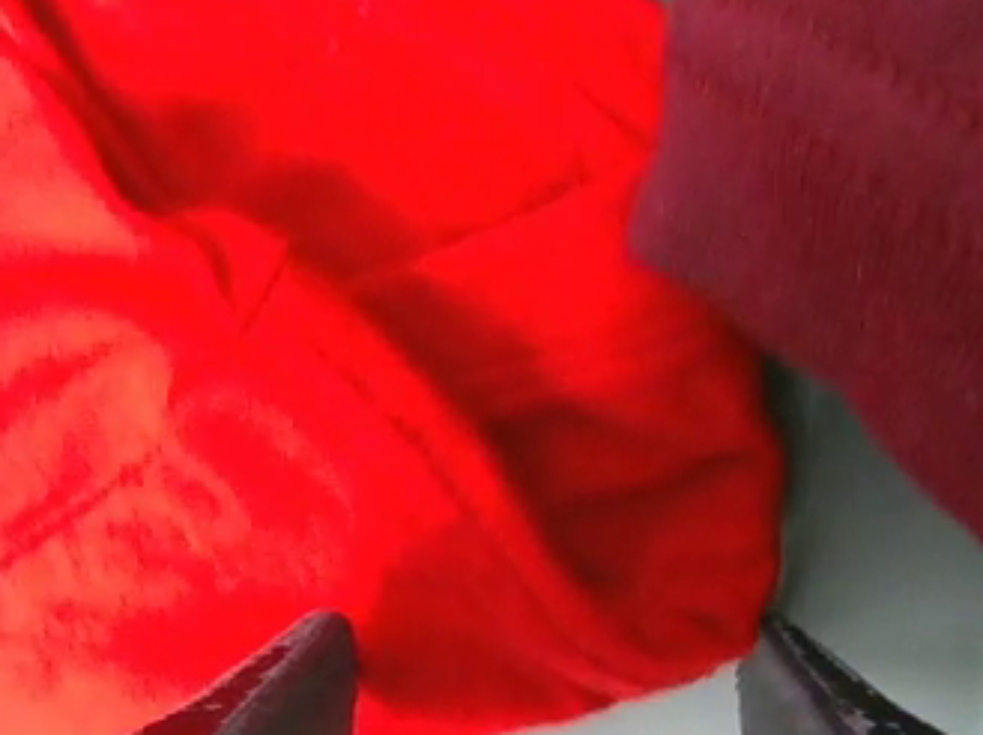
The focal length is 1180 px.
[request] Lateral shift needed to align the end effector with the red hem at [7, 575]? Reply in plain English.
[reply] The side-to-side move that centers the gripper on the red hem at [7, 575] is 73mm to the left.
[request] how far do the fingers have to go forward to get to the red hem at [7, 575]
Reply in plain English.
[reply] The gripper's remaining advance to be level with the red hem at [7, 575] is 10mm.
